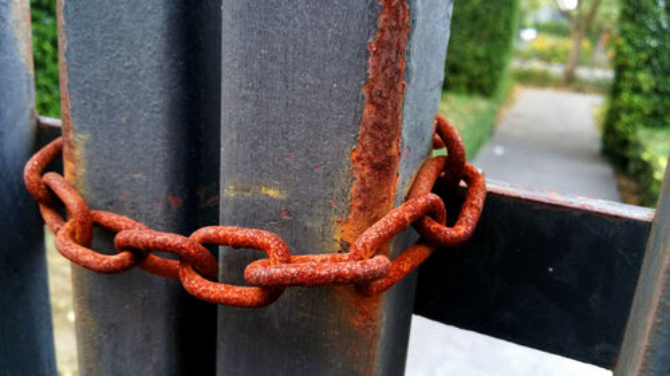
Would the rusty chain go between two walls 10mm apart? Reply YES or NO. NO
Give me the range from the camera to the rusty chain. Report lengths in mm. 306mm
